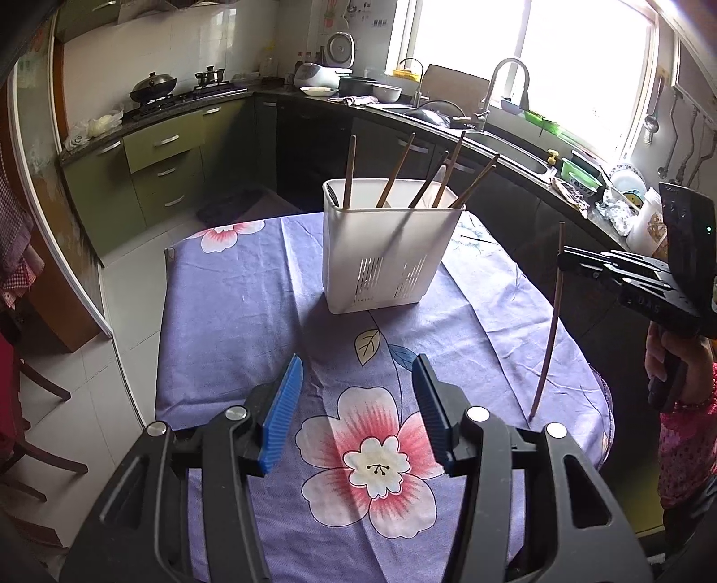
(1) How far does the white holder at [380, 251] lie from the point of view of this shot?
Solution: I'd say 11.1 in.
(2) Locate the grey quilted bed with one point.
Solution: There isn't a grey quilted bed in this view.
